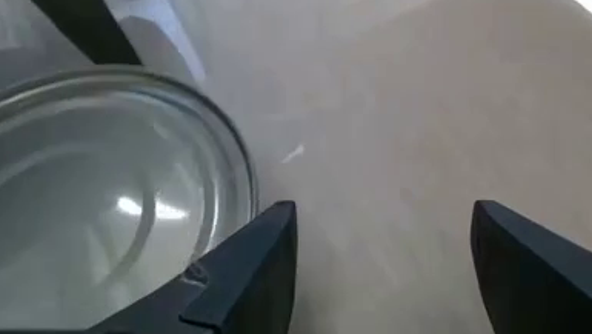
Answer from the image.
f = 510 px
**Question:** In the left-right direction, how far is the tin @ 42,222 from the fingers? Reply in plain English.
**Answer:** Roughly 84 mm to the left.

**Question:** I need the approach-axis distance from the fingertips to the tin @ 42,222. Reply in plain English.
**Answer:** I'd say 10 mm.

